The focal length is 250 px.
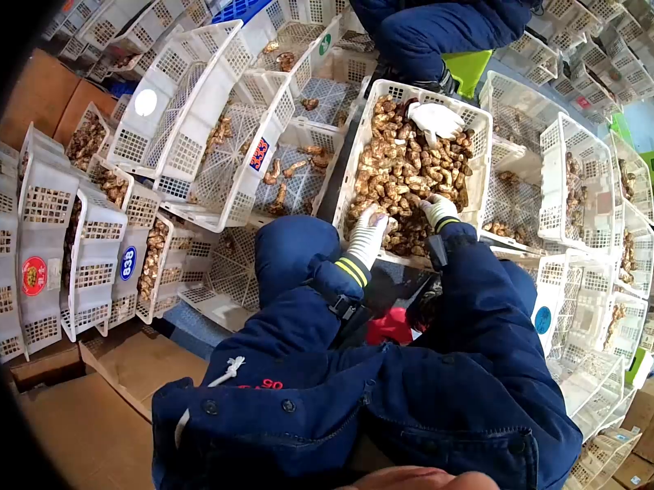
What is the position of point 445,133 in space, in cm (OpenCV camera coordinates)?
(32.5, -31.7, 59.5)

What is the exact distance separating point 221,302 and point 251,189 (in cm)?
46.5

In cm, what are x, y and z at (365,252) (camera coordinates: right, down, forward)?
(6.8, 1.3, 44.0)

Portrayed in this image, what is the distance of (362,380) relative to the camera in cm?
20.9

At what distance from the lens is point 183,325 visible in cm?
98.8

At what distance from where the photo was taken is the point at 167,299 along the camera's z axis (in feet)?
2.547

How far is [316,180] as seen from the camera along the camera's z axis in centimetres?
90.7

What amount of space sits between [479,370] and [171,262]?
2.808 feet

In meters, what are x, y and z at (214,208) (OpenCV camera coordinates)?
(-0.388, -0.122, 0.790)

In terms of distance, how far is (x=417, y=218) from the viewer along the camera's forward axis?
641 mm

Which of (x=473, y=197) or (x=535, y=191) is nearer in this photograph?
(x=473, y=197)

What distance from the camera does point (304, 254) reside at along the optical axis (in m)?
0.466

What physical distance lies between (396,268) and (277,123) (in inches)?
25.16

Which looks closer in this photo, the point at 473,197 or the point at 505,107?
the point at 473,197

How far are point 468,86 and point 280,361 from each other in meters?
1.184

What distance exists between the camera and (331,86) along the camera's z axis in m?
0.925

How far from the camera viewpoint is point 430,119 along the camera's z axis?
0.576 meters

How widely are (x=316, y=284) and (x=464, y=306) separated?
0.242 m

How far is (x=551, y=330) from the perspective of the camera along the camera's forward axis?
1.587 ft

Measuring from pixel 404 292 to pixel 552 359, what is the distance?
0.726m
